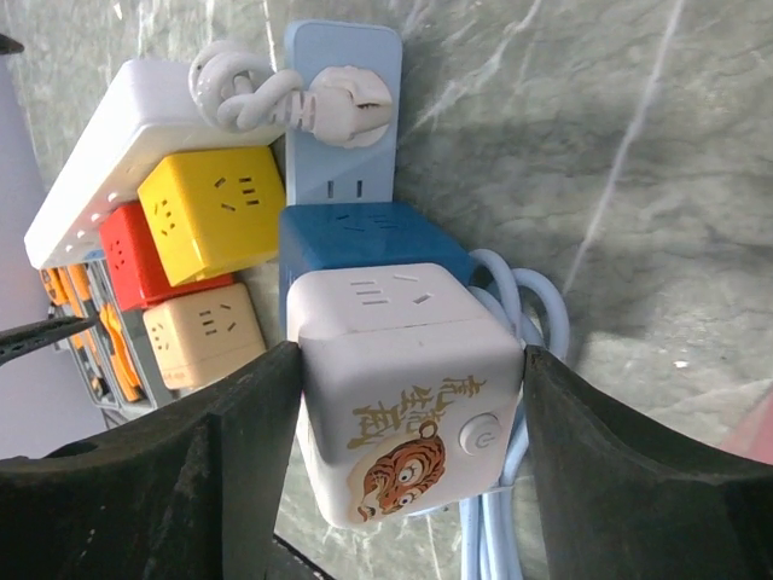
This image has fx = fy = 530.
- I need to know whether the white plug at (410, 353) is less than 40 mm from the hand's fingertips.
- Yes.
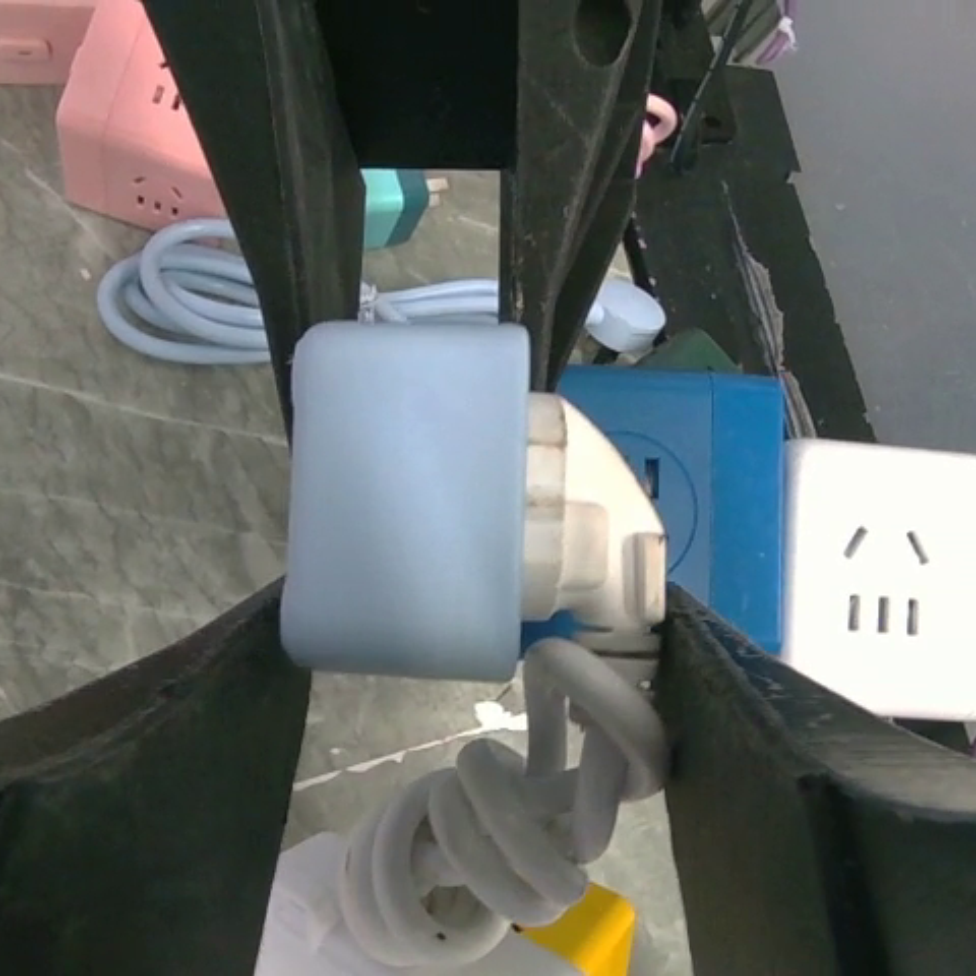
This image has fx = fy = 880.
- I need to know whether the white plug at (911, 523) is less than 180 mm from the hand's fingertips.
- Yes.
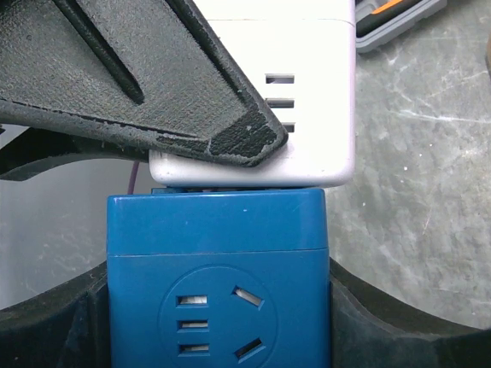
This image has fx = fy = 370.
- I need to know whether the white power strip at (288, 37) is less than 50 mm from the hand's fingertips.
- No.
